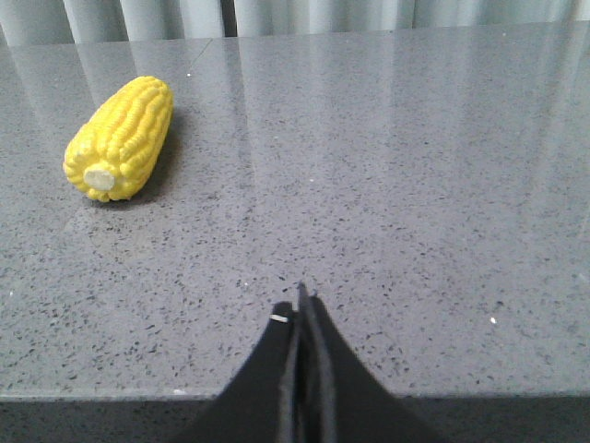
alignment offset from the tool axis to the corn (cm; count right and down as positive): [-11.0, -0.7]
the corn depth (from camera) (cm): 26.8
